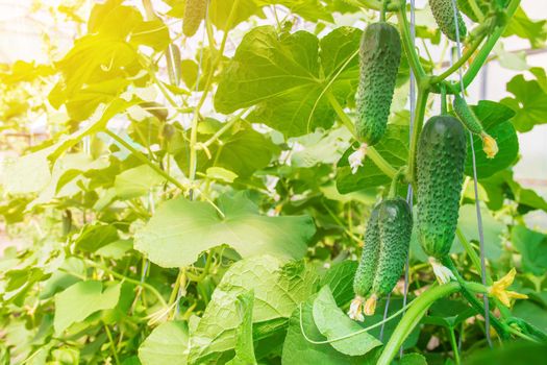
**How far away from the viewer does the green leaf located at column 214, row 229 sit, in centimetres? Just the number.**
76.1

**How far away from the viewer does the yellow flower located at column 502, row 289 sit, in centimetres? Just the number.**
51.8

**How far away from the viewer does the hanging cucumber located at column 439, row 187 sit, in centimetres? Just the number.**
50.7

**How far away from the viewer does the point at column 257, row 53 sit, in centimetres? Just the number.**
75.0

**How far away from the viewer does the point at column 202, row 214 sit, in centimetres? Just the number.**
79.5

**How far away from the viewer does the point at column 369, row 139 sit, in centimetres? Just the number.**
52.7

